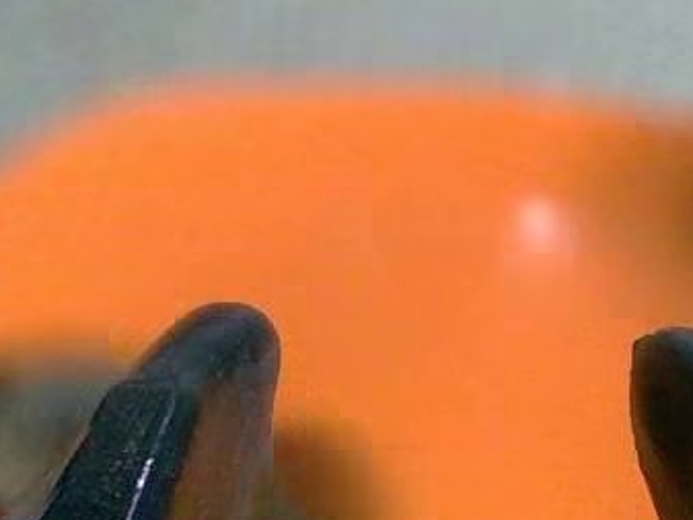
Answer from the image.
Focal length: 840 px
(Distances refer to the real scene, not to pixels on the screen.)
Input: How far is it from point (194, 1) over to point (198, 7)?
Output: 0.6 centimeters.
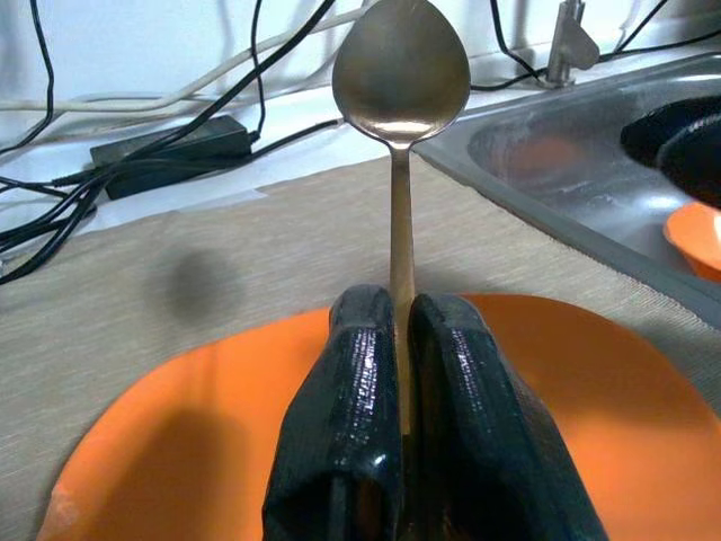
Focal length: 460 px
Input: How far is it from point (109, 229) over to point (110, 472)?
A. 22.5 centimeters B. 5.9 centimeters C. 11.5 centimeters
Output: A.
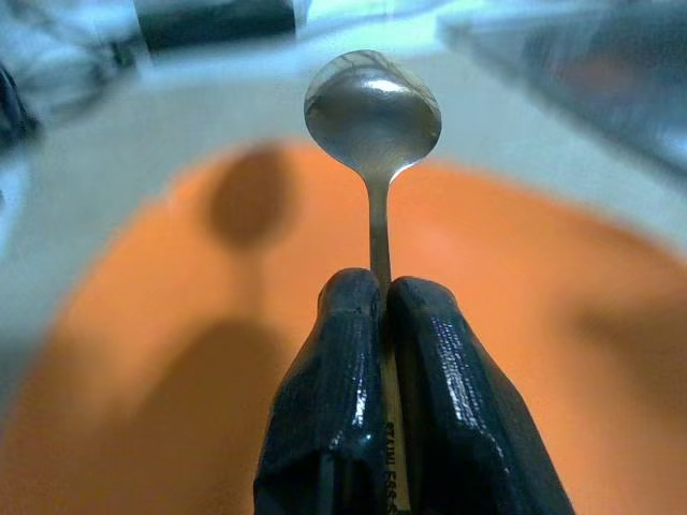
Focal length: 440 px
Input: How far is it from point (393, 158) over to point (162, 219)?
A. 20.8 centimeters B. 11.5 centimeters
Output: B.
